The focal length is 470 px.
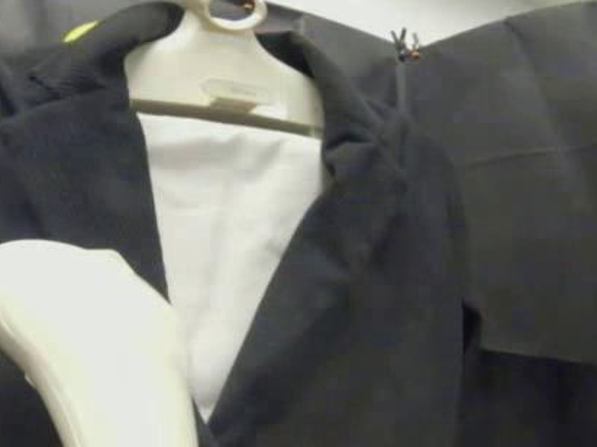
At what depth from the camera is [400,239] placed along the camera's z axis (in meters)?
0.297

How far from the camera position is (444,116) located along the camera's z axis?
0.960 m

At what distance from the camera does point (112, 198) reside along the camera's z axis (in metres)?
0.211

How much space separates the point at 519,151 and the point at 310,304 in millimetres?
698

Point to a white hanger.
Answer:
(220, 75)

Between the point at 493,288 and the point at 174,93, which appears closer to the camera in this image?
the point at 174,93

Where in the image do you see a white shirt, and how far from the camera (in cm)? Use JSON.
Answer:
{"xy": [228, 242], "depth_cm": 25.0}

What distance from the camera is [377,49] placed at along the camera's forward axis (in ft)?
3.609

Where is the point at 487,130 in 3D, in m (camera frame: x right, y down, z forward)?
(0.379, -0.230, 0.844)

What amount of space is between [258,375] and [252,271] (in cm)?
6.3

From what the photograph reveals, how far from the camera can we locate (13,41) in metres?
0.619

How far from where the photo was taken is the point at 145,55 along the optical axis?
284 mm

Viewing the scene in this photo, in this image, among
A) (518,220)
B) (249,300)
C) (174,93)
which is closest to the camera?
(249,300)

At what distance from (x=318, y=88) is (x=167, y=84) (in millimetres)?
111

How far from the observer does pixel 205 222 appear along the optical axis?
248mm

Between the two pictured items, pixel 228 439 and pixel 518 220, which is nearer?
pixel 228 439

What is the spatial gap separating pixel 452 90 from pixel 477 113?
4.16 inches

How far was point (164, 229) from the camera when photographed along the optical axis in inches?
9.25

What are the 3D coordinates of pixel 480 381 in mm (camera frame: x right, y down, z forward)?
(388, 323, 849)
